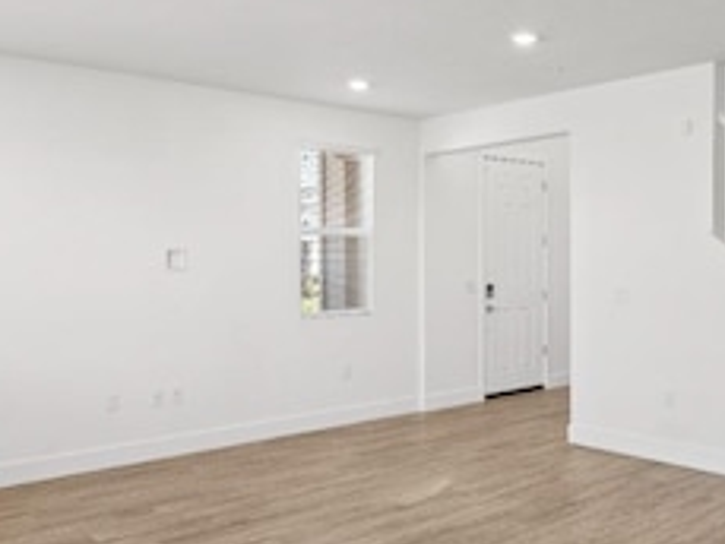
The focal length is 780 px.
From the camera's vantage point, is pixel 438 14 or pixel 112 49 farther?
pixel 112 49

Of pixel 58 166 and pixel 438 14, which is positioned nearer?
pixel 438 14

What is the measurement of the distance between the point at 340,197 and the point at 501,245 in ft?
6.27

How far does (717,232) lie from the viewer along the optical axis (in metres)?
4.93

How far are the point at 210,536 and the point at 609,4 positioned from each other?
348 centimetres

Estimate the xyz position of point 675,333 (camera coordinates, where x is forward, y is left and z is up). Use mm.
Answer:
(5199, -2249, -438)

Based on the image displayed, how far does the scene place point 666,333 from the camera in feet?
17.3

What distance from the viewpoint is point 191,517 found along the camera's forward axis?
4.64 meters

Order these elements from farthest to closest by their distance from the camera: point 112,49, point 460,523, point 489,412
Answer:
1. point 489,412
2. point 112,49
3. point 460,523

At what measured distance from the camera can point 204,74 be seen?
232 inches

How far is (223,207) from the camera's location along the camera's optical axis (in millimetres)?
6405

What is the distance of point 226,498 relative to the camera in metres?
4.96

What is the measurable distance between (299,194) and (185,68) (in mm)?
1494

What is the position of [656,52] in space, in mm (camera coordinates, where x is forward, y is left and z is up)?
(4784, -1946, 1440)

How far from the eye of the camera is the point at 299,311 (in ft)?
22.3

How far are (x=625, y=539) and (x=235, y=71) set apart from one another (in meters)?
4.06

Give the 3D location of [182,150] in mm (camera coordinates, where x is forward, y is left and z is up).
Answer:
(6203, 1273, 925)

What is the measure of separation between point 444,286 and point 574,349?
1.89 meters

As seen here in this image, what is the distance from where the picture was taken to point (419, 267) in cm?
746

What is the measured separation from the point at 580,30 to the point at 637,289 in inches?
81.2

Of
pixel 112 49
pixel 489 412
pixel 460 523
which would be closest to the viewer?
pixel 460 523

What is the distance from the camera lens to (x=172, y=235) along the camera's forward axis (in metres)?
6.17

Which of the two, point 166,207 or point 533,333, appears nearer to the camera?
point 166,207
